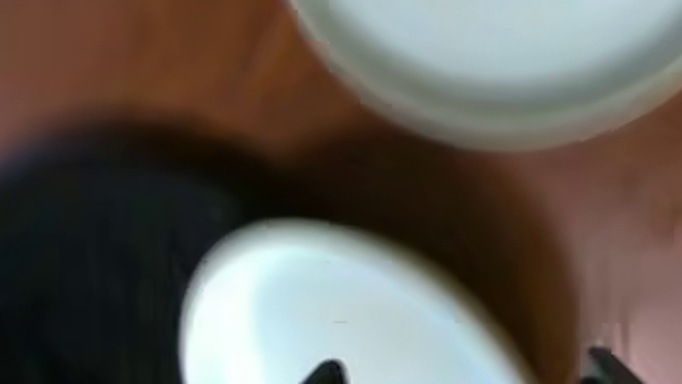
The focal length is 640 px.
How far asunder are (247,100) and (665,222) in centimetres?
18.6

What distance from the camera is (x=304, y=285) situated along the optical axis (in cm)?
29.0

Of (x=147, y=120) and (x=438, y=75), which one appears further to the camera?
(x=147, y=120)

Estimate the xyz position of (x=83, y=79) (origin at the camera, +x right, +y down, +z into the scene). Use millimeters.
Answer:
(-125, -56, 337)

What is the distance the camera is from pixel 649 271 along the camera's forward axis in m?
0.23

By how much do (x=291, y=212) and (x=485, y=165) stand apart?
0.09m

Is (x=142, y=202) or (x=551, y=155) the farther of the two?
(x=142, y=202)

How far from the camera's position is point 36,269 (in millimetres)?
369

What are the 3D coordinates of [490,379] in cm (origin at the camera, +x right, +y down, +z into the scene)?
(6.4, 7.9, 26.6)

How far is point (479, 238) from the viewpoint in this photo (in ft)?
0.85

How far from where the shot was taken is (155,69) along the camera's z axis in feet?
1.04

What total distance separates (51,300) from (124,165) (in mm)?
95

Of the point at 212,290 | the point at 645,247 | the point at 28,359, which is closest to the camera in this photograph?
the point at 645,247

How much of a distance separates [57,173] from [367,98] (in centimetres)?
17.3

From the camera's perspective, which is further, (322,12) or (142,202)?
(142,202)

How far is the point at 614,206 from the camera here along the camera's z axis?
9.10 inches

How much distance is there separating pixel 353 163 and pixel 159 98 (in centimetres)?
10.4

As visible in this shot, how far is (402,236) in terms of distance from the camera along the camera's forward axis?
0.901 feet

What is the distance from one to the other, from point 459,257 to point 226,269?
10.0 cm

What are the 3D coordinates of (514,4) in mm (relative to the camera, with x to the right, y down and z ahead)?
(65, -70, 229)

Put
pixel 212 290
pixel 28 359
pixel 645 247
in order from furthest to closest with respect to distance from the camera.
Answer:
pixel 28 359, pixel 212 290, pixel 645 247

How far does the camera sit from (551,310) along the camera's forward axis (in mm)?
250

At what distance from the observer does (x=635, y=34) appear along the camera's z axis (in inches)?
8.40
